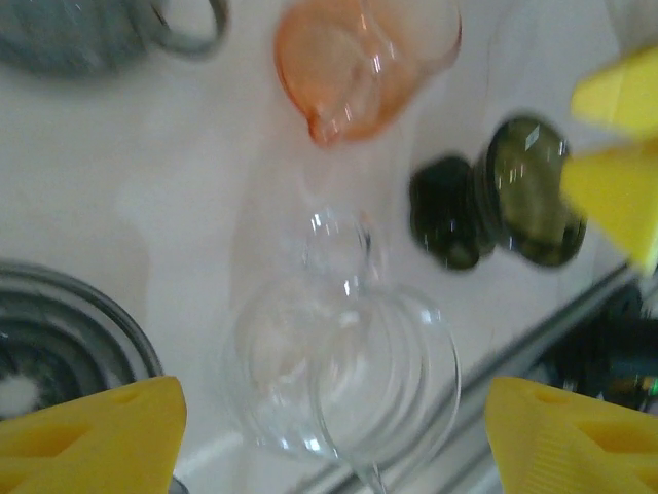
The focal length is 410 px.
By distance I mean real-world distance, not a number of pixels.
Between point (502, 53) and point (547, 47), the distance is 8.9 centimetres.
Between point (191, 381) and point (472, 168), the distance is 21.5 centimetres.
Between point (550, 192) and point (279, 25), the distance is 22.9 centimetres.
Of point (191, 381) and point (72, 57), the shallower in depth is point (72, 57).
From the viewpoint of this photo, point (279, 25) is 27.3 centimetres away.
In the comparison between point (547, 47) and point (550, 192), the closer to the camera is point (550, 192).
